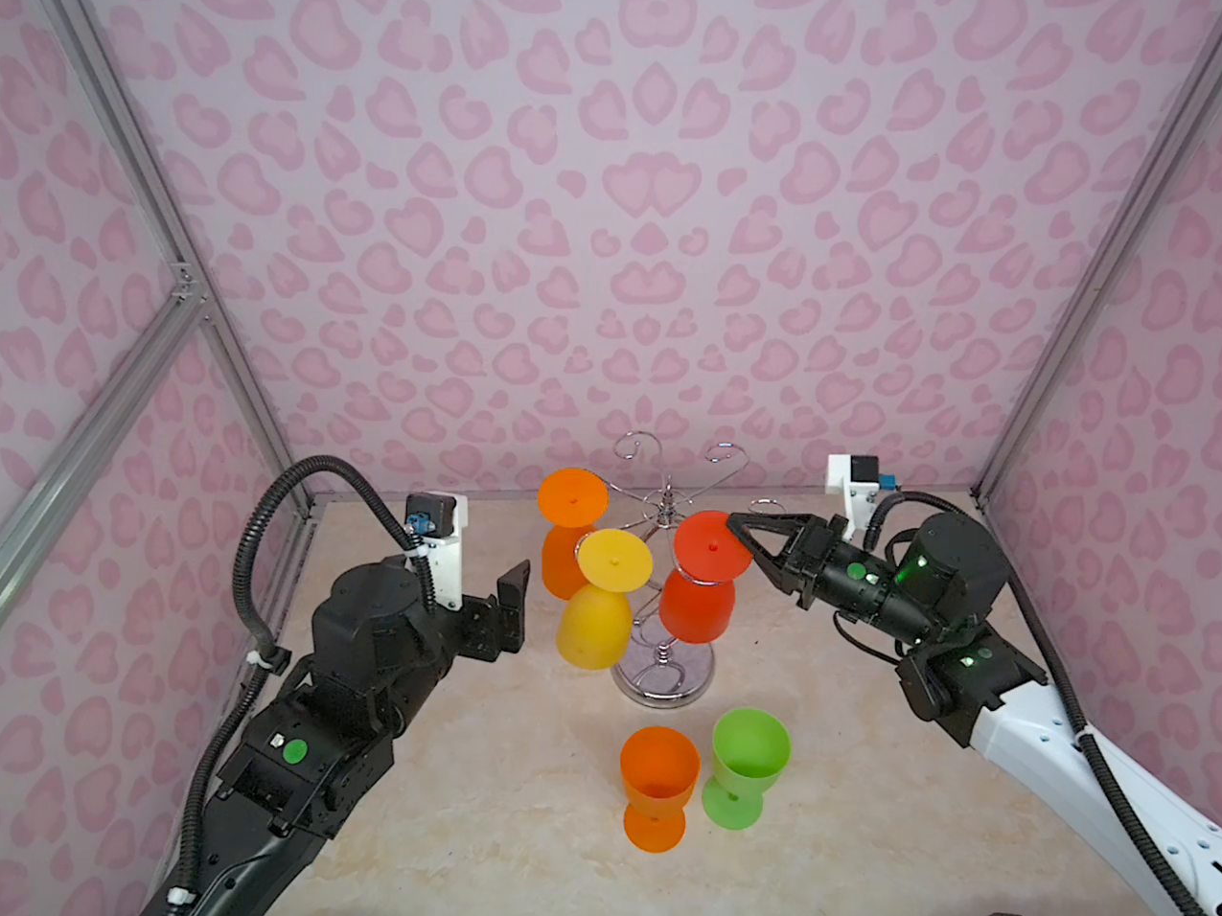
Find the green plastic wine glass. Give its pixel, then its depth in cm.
(751, 745), 82.4 cm
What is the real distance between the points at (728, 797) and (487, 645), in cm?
45.0
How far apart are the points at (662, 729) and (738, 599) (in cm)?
16.4
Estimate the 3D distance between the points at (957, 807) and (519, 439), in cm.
81.8
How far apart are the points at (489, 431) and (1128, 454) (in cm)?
90.9
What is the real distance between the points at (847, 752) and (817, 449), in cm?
51.4
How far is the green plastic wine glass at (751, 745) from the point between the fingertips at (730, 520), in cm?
29.1
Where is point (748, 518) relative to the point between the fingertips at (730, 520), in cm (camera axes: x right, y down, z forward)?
1.5, -0.1, -0.9
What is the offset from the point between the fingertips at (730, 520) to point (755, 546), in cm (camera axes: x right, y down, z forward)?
1.9, 2.5, -2.4
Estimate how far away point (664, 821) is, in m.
0.877
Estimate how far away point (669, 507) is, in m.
0.767
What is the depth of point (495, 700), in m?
0.993
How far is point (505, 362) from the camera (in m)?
1.071
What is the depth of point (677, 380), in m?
1.096
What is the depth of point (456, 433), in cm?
117.0
